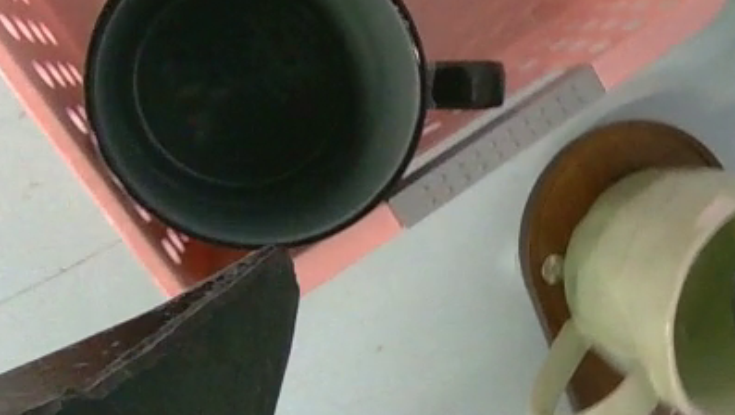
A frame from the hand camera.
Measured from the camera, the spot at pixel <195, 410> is 11 cm away.
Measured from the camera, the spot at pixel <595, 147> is 31 cm away.
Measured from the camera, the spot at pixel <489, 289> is 34 cm away.
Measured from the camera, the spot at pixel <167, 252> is 24 cm away.
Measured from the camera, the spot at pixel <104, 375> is 9 cm away.
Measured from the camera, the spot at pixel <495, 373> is 34 cm away.
